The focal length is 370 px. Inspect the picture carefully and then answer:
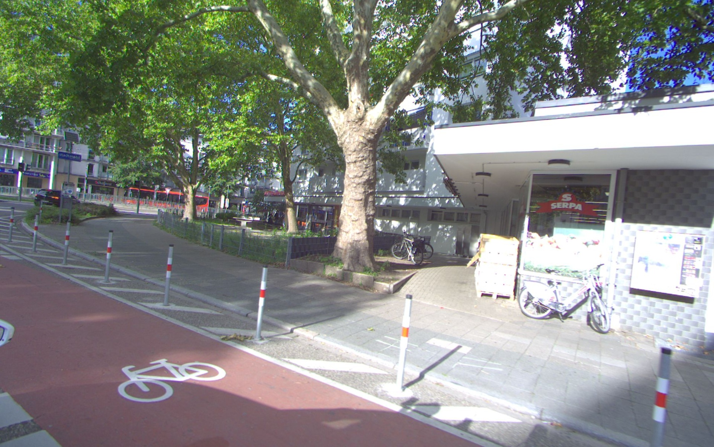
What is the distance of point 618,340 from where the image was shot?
20.6 ft

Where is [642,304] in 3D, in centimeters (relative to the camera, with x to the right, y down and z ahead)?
(527, 126, 683)

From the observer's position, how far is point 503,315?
734 cm

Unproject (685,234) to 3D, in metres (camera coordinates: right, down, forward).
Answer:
(5.69, 0.01, 6.39)

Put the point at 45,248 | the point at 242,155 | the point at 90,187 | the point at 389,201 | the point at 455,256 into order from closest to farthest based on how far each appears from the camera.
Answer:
the point at 45,248 < the point at 242,155 < the point at 455,256 < the point at 389,201 < the point at 90,187

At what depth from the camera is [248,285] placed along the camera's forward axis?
7.73 meters

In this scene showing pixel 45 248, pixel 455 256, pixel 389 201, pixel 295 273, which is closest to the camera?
pixel 295 273

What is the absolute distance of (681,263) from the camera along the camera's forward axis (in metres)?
6.32

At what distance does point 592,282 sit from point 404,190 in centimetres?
1921

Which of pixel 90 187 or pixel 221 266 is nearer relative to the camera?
pixel 221 266

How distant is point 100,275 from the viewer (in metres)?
7.42

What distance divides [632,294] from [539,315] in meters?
1.65

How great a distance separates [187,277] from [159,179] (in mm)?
68567

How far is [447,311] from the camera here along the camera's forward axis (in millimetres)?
7273

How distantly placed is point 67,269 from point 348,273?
19.5ft

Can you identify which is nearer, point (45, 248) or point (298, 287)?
point (298, 287)

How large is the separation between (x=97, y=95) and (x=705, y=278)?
582 inches

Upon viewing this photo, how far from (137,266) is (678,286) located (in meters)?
10.8

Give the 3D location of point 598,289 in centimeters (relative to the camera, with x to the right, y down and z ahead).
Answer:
(453, 102, 694)

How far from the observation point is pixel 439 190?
77.2 feet

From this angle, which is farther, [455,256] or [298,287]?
[455,256]

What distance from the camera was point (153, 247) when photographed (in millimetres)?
11927

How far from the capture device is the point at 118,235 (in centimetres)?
1430
